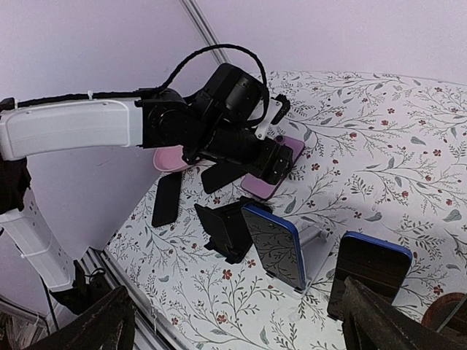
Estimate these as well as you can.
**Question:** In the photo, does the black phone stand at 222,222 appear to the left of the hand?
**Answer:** yes

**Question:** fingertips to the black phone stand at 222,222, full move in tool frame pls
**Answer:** left by 17 mm, down by 123 mm, forward by 222 mm

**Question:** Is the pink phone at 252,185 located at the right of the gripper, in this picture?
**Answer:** yes

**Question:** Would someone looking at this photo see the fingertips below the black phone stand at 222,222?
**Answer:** yes

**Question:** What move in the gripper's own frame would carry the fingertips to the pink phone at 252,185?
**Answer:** right by 34 mm, down by 139 mm, forward by 365 mm

